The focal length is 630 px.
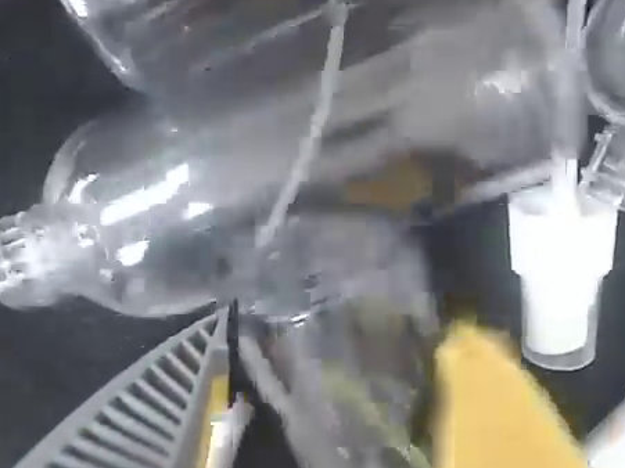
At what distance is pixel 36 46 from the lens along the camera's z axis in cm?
14.3

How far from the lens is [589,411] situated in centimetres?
17.9

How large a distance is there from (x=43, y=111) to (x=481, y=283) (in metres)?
0.116

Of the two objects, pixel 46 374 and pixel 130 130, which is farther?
pixel 46 374

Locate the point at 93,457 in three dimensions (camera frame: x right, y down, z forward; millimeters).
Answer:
(-31, 32, 89)

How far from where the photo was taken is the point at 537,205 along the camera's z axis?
143 millimetres

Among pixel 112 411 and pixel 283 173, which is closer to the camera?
pixel 112 411

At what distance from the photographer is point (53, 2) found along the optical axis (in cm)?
14.0

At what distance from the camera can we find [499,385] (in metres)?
0.108

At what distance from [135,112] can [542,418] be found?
0.102m

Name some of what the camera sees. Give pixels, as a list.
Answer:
- bottle [365,428]

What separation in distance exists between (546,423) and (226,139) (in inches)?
3.01

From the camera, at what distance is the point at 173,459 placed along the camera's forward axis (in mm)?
93

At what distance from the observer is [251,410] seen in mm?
174

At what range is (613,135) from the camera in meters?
0.130

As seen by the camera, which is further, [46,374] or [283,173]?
[46,374]

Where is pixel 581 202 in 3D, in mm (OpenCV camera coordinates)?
(60, -7, 141)
